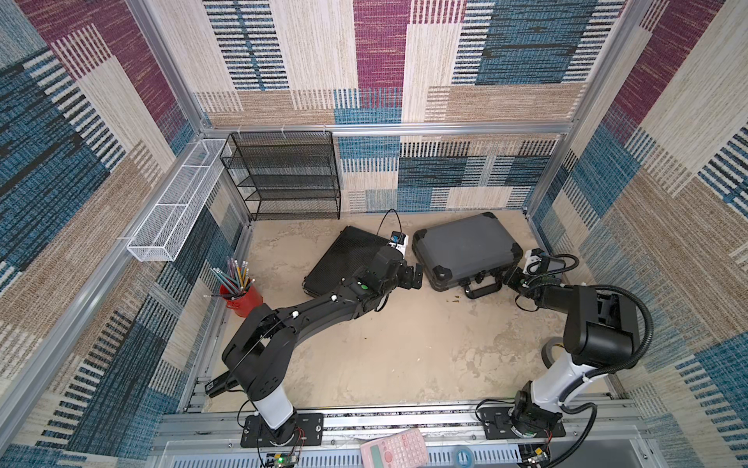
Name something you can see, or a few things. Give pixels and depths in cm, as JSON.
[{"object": "bundle of coloured pencils", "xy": [240, 282], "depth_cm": 90.2}, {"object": "black poker set case", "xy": [336, 262], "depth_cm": 102.5}, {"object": "pink calculator", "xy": [406, 449], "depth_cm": 71.0}, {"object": "black mesh shelf rack", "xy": [276, 175], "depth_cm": 111.3}, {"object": "blue tape roll", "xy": [464, 458], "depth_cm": 71.2}, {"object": "white wire mesh basket", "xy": [164, 232], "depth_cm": 72.1}]
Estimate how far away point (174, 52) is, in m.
0.788
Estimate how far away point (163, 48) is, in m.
0.757
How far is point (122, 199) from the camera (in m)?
0.660
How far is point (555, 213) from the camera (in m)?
1.098
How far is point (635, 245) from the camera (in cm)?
75.3
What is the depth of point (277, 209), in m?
1.239
